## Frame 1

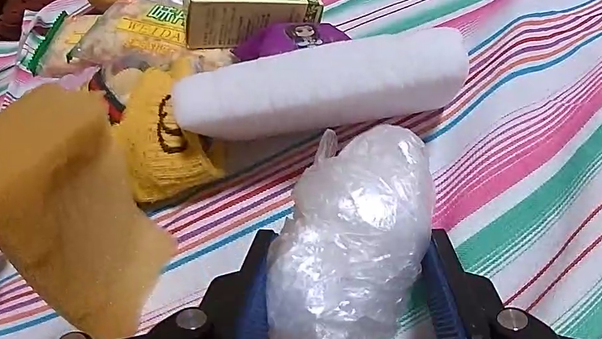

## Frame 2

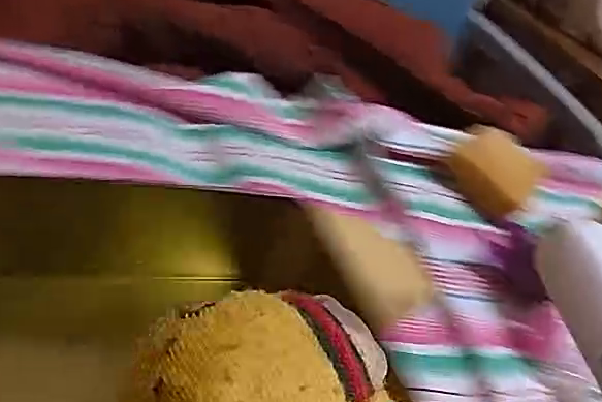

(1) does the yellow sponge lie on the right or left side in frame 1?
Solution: Left.
